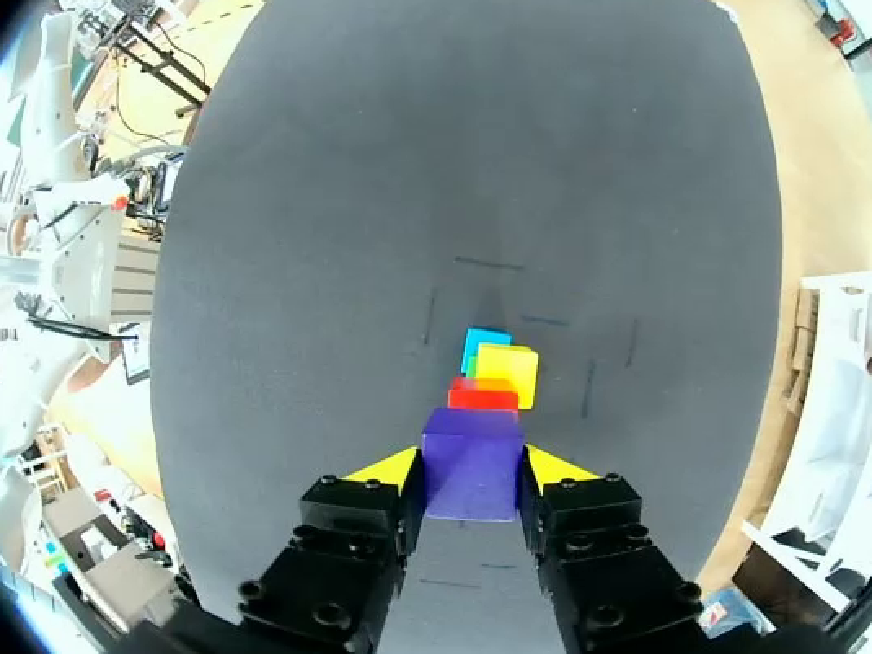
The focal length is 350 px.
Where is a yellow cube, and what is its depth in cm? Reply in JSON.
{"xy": [514, 362], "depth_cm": 17.3}
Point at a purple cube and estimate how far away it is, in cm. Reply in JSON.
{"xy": [470, 447], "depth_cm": 9.5}
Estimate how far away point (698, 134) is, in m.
0.254
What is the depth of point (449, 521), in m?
0.264
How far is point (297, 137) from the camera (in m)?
0.253
